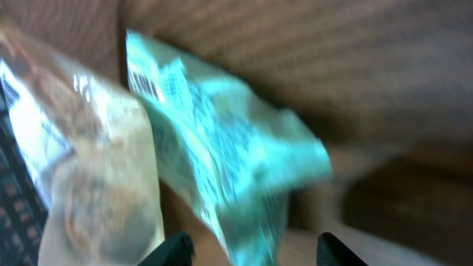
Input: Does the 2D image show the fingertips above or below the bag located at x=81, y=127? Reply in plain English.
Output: The fingertips appear below the bag located at x=81, y=127 in the 2D image.
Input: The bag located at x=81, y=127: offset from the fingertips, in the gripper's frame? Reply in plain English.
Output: The hand-frame displacement from the fingertips to the bag located at x=81, y=127 is 8.7 centimetres left, 2.7 centimetres up and 4.8 centimetres forward.
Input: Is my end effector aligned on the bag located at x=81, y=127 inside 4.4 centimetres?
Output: no
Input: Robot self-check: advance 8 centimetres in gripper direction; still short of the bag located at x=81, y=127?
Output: no
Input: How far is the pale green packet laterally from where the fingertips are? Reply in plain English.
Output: Relative to the jaws, the side-to-side position of the pale green packet is 0.6 centimetres left.
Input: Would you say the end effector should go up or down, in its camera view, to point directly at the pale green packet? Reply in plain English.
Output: In my own camera frame, to point at the pale green packet I have to go up.
